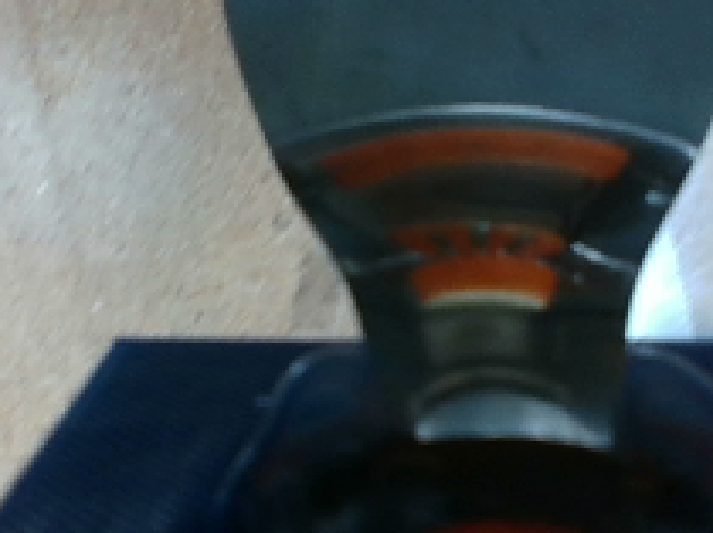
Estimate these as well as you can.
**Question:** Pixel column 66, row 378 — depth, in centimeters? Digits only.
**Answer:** 28.0

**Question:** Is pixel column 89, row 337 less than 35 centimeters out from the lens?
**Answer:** yep

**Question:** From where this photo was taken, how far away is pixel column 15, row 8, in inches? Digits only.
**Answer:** 10.1

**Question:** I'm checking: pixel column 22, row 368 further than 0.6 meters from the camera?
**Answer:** nope

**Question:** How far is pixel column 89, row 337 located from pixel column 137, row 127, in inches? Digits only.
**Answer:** 2.3

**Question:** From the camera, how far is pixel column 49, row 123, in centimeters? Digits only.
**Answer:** 26.3

